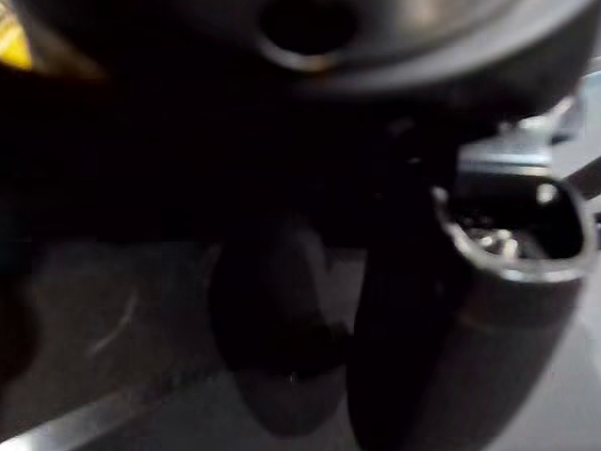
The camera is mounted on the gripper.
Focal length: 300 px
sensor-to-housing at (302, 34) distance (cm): 4.7
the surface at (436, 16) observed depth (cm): 4.5
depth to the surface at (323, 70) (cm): 5.0
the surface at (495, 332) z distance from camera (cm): 4.3
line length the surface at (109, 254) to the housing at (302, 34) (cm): 7.8
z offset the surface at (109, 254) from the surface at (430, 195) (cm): 3.8
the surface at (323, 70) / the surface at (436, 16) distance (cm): 1.8
